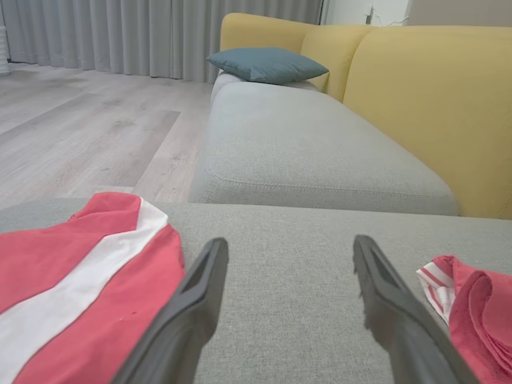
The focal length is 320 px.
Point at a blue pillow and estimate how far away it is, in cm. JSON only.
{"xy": [260, 64], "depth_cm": 154.0}
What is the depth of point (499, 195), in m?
0.654
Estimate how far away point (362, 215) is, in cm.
45.0
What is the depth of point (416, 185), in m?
0.670
